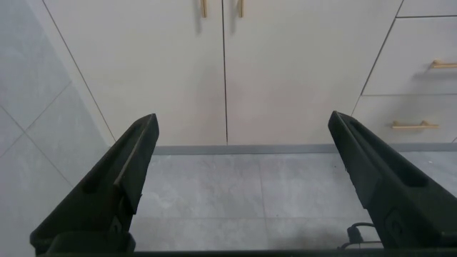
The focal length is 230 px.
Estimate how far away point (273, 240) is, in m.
0.752
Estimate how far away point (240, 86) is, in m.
0.691
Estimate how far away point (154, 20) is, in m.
0.554
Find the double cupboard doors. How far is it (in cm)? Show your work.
Position in the image: (286, 64)
Edges: (81, 72), (368, 72)
Size in pixels = 368 − 81 = 287 px
Real size ≈ 81.0 cm
Distance from the camera = focal length × real size ÷ size in pixels = 230 × 81.0 ÷ 287 = 64.9 cm
